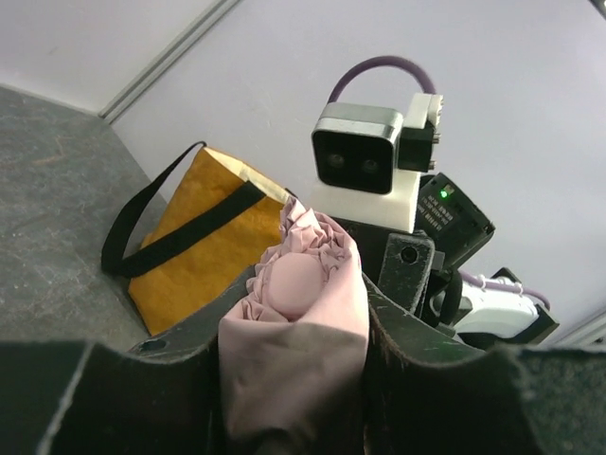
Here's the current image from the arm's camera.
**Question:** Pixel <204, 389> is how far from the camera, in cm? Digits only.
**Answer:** 6.5

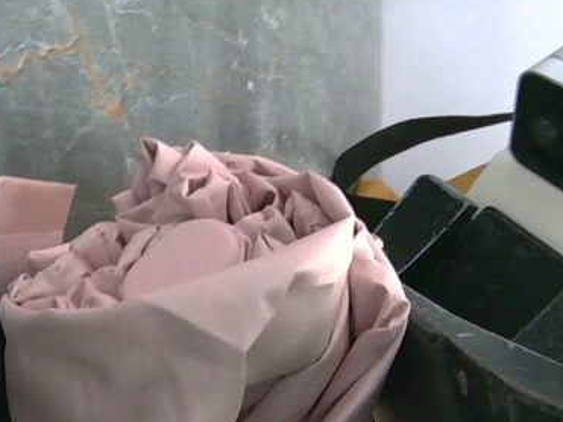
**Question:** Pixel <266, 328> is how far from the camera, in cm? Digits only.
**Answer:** 10.0

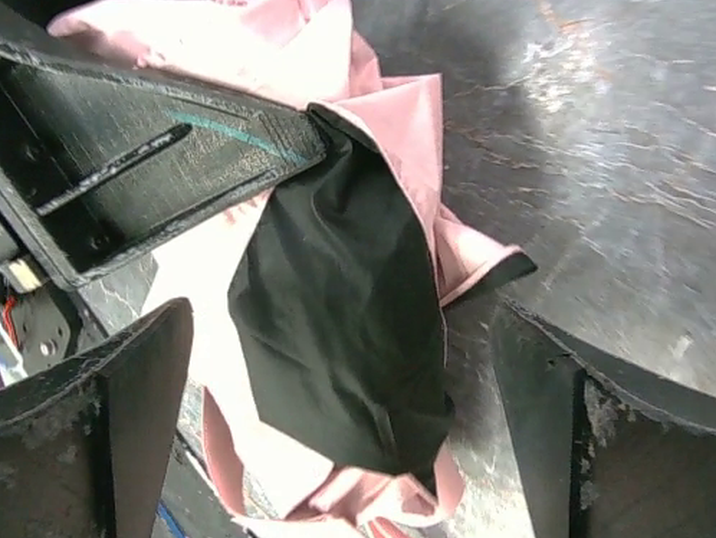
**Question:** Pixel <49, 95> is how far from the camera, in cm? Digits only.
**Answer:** 14.8

